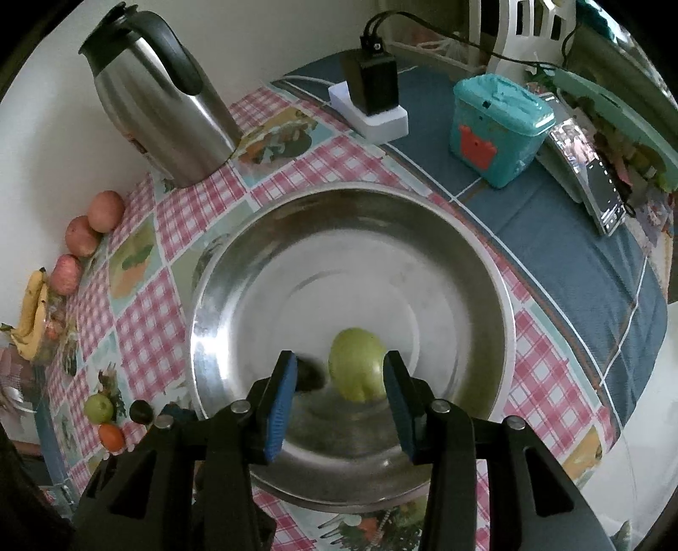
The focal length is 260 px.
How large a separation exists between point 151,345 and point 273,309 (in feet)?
0.509

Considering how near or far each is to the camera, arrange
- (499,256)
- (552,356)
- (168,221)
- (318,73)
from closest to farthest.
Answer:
(552,356) < (499,256) < (168,221) < (318,73)

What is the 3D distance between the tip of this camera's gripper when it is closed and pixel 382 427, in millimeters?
74

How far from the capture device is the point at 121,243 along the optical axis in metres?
0.289

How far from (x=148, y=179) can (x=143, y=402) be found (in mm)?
357

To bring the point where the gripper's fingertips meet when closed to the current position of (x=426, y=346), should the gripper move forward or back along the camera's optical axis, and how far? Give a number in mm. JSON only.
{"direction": "forward", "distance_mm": 44}

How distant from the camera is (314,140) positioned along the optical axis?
257mm

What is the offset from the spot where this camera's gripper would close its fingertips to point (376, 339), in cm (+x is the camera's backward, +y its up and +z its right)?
(-4.2, 0.4, 2.5)

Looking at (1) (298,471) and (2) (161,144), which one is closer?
(1) (298,471)

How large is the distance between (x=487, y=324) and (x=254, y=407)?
5.73 inches

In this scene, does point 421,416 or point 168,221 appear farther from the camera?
point 168,221

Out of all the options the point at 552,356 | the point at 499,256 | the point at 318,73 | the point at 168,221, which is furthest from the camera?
the point at 318,73

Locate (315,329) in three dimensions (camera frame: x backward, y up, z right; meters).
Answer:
(-0.195, -0.028, -0.017)

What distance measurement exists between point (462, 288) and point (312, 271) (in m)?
0.116

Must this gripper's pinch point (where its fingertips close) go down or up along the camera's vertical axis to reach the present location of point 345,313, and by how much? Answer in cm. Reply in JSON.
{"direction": "up", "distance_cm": 2.0}

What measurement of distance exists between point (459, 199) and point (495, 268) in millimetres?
89

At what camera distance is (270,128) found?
28.5 centimetres

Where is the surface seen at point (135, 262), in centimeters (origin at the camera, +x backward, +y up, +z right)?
(-26.4, 3.8, -26.6)

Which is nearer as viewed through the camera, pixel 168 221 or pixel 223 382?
pixel 223 382

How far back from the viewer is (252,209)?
243 mm

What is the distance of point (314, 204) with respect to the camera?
19.8 cm

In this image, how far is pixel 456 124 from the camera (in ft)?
0.593

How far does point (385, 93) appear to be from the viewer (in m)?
0.192

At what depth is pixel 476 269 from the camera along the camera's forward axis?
0.156m

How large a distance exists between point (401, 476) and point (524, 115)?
271 millimetres

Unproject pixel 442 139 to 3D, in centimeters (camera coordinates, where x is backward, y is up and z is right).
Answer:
(-22.9, 16.4, 11.3)

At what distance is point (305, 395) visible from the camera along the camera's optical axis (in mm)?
181
